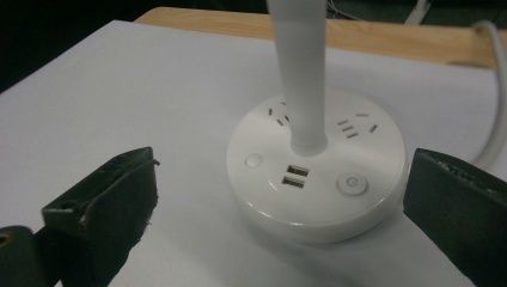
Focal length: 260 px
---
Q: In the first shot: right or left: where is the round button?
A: Right.
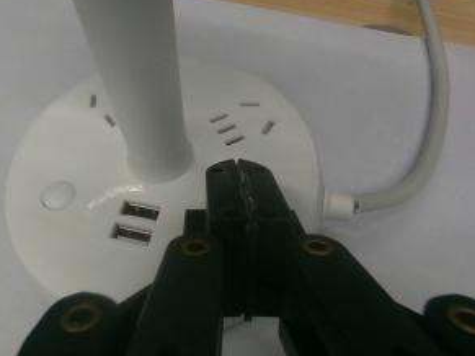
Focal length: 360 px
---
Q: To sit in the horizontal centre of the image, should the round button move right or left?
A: Right.
